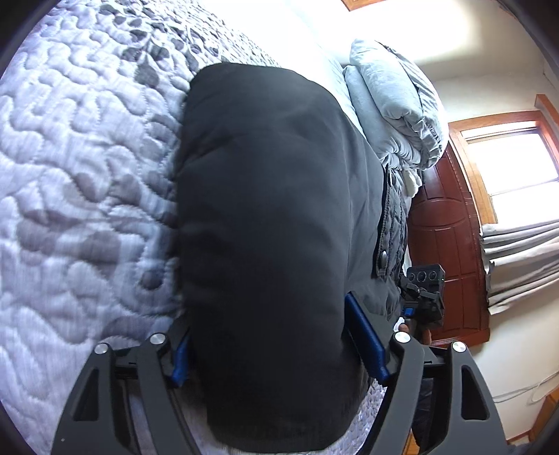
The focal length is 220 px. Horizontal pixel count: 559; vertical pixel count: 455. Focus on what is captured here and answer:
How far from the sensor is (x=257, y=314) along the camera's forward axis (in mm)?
84

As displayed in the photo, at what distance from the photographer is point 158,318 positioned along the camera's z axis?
0.361 ft

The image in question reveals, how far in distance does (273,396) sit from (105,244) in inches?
4.67

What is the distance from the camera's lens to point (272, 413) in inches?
2.97

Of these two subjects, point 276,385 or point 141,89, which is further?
point 141,89

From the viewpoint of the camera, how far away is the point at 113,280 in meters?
0.093

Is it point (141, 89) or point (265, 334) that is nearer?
point (265, 334)

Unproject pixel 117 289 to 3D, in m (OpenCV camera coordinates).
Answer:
(-0.091, 0.029, 0.094)

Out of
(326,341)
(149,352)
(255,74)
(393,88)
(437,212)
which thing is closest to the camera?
(149,352)

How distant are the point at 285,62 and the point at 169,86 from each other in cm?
39.1

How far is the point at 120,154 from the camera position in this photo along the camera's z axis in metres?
0.106

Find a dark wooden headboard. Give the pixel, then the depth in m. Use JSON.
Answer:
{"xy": [447, 252], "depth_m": 1.129}

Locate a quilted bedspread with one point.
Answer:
(80, 182)

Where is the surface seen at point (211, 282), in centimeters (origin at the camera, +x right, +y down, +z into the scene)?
(-3.0, 2.0, 9.1)

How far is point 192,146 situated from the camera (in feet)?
0.363

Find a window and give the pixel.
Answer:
(514,158)

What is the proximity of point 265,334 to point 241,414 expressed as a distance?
49mm

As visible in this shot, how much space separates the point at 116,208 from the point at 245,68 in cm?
12.6

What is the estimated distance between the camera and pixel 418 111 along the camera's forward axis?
2.188 feet

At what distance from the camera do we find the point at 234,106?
10.3cm
